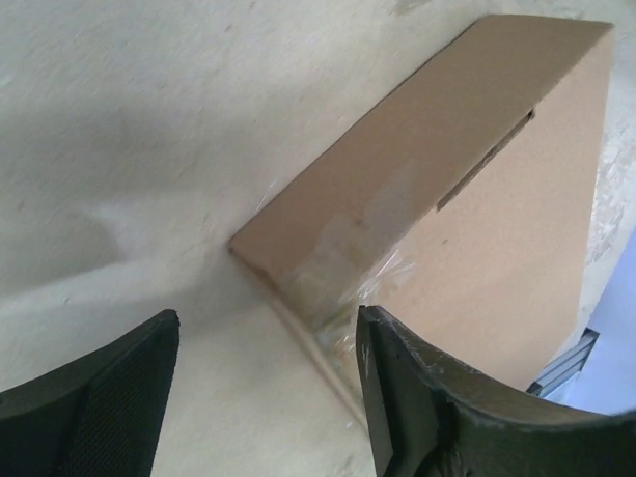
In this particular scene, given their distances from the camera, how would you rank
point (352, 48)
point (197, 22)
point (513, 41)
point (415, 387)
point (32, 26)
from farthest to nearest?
1. point (513, 41)
2. point (352, 48)
3. point (197, 22)
4. point (32, 26)
5. point (415, 387)

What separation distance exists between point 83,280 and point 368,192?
111 mm

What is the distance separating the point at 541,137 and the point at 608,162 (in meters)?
0.33

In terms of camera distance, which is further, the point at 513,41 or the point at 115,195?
the point at 513,41

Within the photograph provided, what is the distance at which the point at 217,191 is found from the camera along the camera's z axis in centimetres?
17.5

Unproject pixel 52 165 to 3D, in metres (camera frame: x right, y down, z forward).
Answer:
(-0.082, -0.022, 0.132)

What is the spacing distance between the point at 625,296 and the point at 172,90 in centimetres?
76.4

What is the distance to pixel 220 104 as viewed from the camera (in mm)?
161

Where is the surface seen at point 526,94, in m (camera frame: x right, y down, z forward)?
(0.084, -0.058, 0.184)

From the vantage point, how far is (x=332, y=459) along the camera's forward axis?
0.33 metres

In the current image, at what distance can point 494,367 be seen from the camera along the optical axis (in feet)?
0.92

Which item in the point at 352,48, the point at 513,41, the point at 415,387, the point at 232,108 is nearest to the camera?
the point at 415,387

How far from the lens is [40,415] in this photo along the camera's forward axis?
0.06m

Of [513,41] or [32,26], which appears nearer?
[32,26]

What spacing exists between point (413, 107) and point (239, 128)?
0.08 metres

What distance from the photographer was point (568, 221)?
0.836ft

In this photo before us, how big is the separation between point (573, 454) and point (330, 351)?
0.11 meters

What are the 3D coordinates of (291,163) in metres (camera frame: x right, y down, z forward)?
(-0.012, -0.033, 0.193)

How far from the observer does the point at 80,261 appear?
15.0cm

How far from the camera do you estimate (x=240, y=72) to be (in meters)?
0.16

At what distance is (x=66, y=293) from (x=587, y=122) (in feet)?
0.78

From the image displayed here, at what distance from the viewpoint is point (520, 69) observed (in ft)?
0.64

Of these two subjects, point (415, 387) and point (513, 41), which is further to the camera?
point (513, 41)
